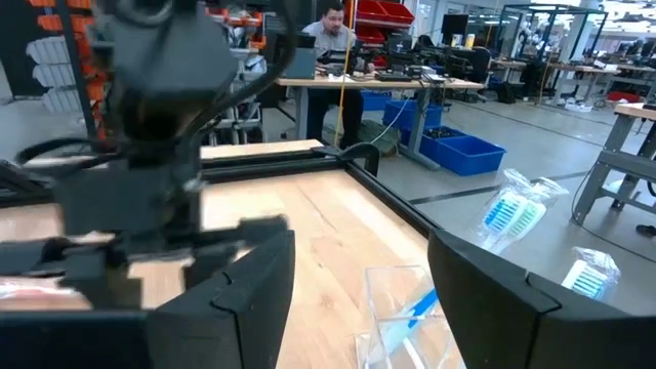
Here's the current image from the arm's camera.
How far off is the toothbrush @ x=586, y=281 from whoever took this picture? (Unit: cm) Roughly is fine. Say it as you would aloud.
eighteen centimetres

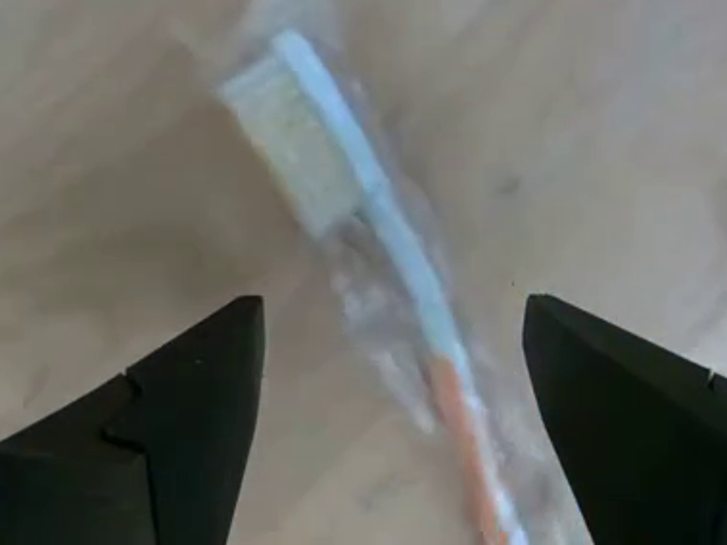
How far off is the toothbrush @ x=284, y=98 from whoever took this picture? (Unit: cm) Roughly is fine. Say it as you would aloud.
eleven centimetres

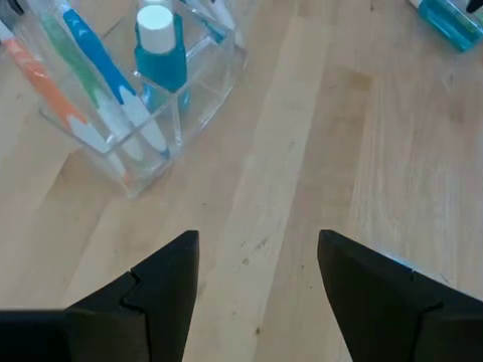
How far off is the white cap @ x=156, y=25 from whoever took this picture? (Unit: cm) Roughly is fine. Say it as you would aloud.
twenty centimetres

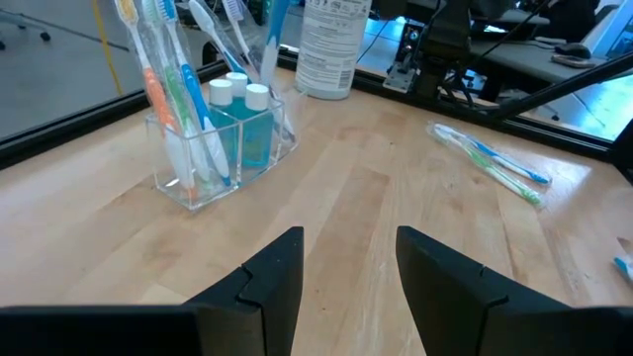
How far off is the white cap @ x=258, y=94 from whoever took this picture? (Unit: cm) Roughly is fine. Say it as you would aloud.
thirty-two centimetres

